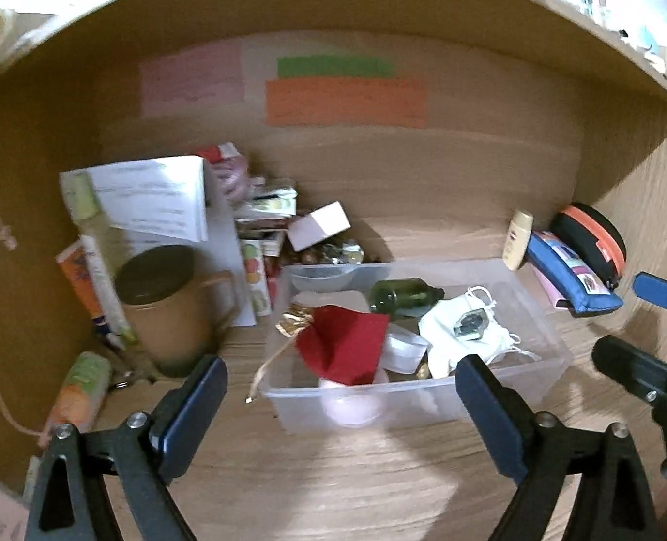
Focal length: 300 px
Prompt: Let me know whether pixel column 449, row 59 is farther from the camera than 10 cm. Format: JSON
Response: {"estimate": true}

Prompt: Let me know whether pixel column 220, row 385 is farther from the camera than 4.2 cm. Format: JSON
Response: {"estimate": true}

Prompt: Let me know whether pixel column 119, row 366 is farther from the camera than 20 cm. Format: JSON
Response: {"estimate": true}

Prompt: Let me know whether the bin at column 530, row 374 is farther from the camera than 30 cm. Format: JSON
Response: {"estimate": false}

Prompt: Let me know whether pixel column 150, row 353 is farther from the camera than 14 cm. Format: JSON
Response: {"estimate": true}

